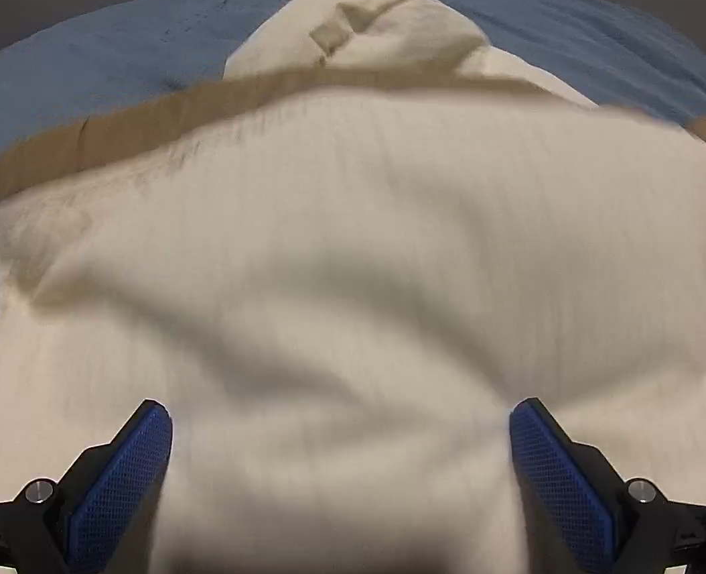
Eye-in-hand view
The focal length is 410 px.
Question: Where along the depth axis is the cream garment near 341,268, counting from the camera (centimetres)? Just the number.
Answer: 11.7

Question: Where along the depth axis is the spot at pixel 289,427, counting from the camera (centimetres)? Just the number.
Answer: 10.7

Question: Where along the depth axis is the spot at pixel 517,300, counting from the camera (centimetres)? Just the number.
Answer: 11.6

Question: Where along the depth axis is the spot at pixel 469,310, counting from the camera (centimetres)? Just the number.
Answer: 11.6

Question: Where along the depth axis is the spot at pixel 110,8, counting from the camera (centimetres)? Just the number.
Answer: 54.3

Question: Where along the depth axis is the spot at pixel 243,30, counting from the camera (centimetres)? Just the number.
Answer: 40.7

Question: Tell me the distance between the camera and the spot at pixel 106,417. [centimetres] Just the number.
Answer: 11.0

